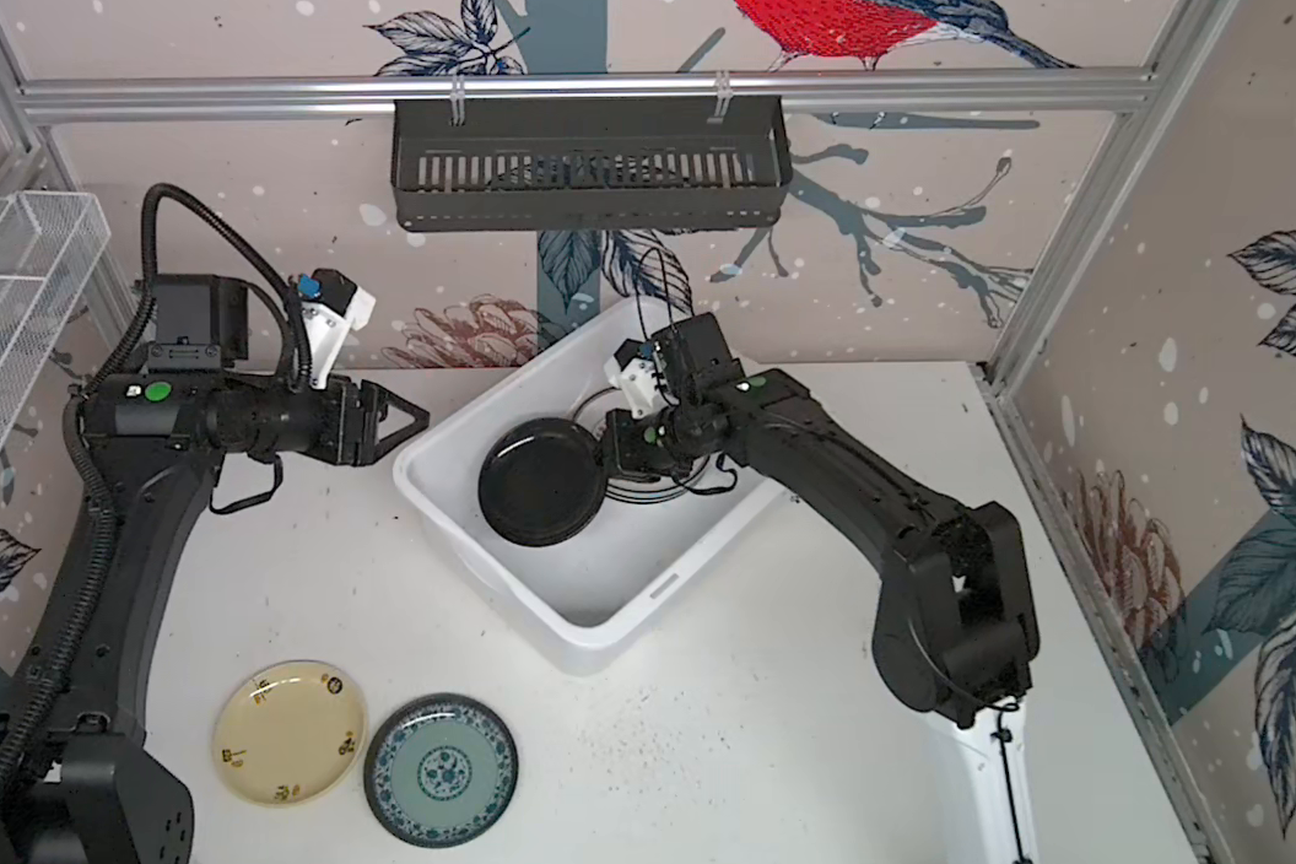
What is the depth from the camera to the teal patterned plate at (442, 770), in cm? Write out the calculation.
True size ≈ 15.4 cm
Opposite edges: (388, 716), (497, 825)
Size in the image = √((497 - 388)² + (825 - 716)²) = 154 px
Focal length ≈ 890 px
Distance from the camera = focal length · true size / size in the image = 890 · 15.4 / 154 = 89.0 cm
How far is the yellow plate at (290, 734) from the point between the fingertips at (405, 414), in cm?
37.0
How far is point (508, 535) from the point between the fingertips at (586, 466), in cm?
11.4
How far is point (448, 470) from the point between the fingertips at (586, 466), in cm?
15.4
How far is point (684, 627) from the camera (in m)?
0.990
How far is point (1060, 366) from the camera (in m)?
1.177
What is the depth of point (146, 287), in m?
0.612
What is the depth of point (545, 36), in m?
0.940
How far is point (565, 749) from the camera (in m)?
0.901
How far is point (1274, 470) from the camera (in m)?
0.794
